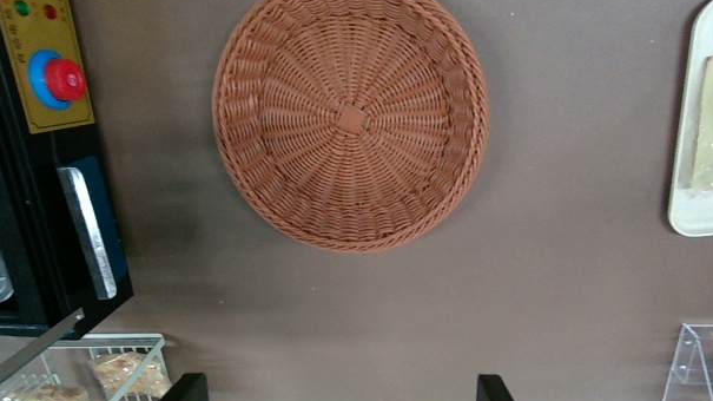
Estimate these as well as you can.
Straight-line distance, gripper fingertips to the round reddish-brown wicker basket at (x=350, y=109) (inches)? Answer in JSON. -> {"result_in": 16}
